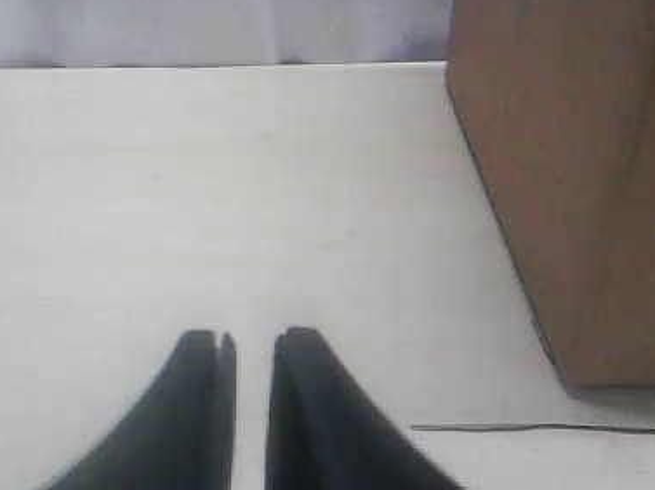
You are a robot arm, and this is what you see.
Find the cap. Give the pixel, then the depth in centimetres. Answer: I'd need a view that shows the cap, and this one doesn't.
How long would a straight line from the plain box at pixel (626,171) to pixel (560,350) be? Reply in plain English. Answer: The distance from the plain box at pixel (626,171) to pixel (560,350) is 10.2cm.
